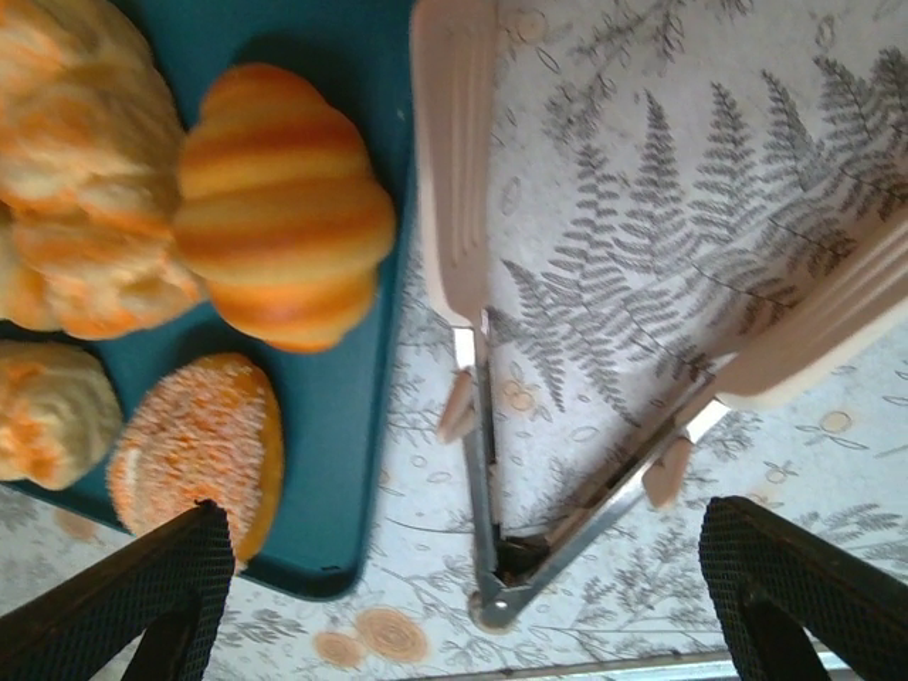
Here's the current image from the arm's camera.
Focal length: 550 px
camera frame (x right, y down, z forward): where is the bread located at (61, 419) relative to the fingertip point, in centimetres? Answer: (-16.8, -0.1, 13.5)
